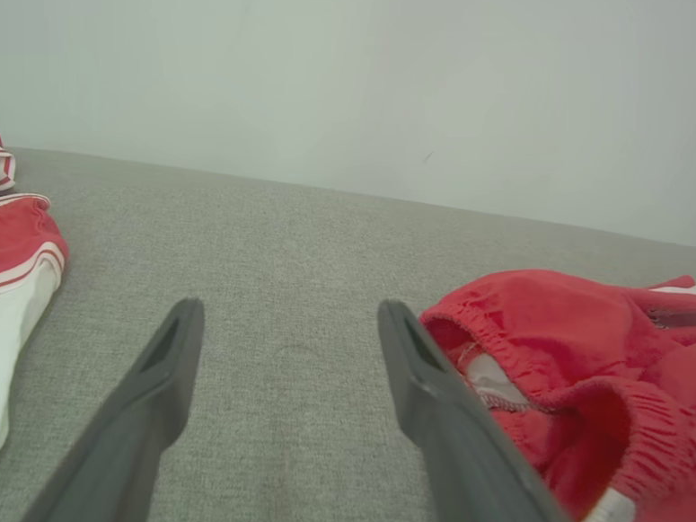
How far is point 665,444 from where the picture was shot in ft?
0.452

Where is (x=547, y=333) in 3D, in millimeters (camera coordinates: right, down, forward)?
(92, 34, 215)

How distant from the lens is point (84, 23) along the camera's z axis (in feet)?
1.557

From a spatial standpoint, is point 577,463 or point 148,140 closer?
point 577,463

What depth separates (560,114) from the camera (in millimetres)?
643

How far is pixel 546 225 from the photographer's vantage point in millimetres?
470

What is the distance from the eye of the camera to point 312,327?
0.771 ft

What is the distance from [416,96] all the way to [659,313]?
1.351ft

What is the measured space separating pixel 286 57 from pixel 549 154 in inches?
15.34

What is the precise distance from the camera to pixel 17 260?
200 mm

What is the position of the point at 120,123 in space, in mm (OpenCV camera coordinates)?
(-292, -180, 532)

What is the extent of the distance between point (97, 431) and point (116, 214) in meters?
0.267

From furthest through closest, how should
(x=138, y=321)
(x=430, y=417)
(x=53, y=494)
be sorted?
1. (x=138, y=321)
2. (x=430, y=417)
3. (x=53, y=494)

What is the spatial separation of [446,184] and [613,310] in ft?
1.501

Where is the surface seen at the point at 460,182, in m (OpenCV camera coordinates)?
(0.158, -0.111, 0.666)

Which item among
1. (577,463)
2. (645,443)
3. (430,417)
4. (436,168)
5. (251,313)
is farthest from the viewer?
(436,168)

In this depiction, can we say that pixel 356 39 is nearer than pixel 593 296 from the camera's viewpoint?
No

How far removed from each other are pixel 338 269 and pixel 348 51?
1.208 ft

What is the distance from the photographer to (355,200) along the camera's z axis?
417 millimetres

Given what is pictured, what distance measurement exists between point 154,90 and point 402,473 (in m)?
0.530

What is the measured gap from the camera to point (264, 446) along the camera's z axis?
0.171 m

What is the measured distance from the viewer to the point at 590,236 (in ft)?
1.542

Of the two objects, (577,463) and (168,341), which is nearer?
(168,341)
